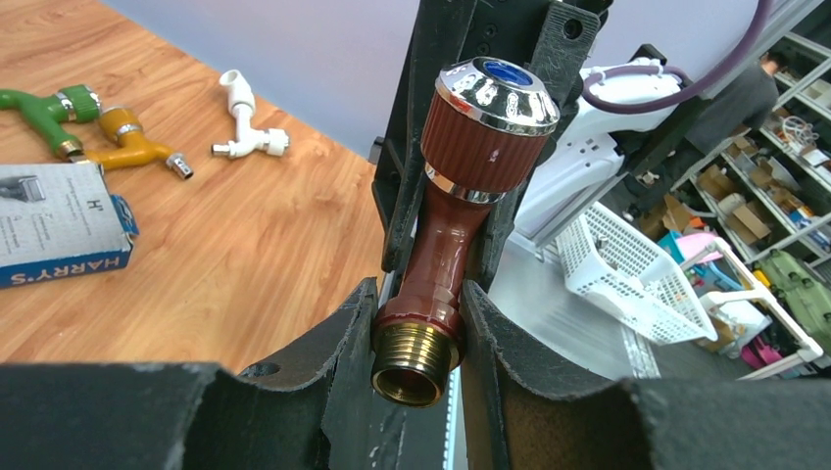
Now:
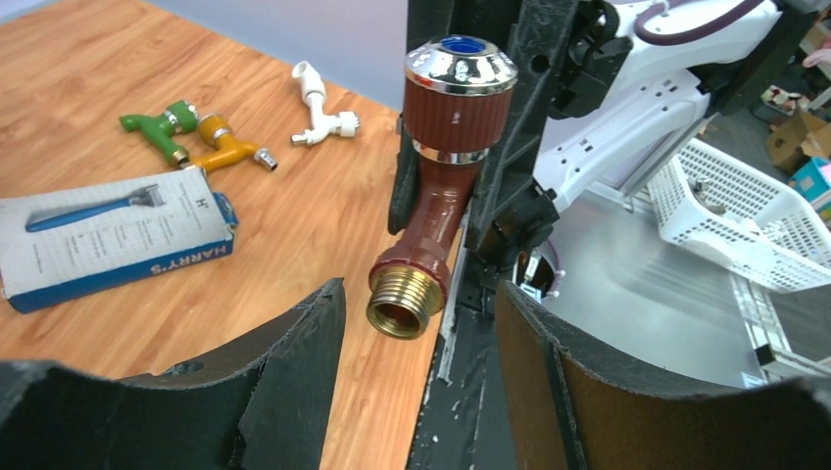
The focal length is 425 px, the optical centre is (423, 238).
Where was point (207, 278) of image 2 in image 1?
[88, 294]
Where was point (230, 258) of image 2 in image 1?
[123, 272]
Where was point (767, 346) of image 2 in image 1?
hidden
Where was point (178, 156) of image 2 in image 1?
[69, 147]
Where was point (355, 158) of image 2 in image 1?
[281, 178]
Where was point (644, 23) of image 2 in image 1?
[588, 87]
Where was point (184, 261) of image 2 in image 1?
[61, 272]
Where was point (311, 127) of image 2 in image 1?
[235, 139]
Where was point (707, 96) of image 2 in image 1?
[621, 157]
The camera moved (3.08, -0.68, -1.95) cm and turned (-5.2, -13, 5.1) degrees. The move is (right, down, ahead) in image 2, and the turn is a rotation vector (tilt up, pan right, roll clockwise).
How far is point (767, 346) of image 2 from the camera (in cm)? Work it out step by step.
Same point in image 1: hidden, so can't triangulate
Estimated depth ≈ 65.7 cm
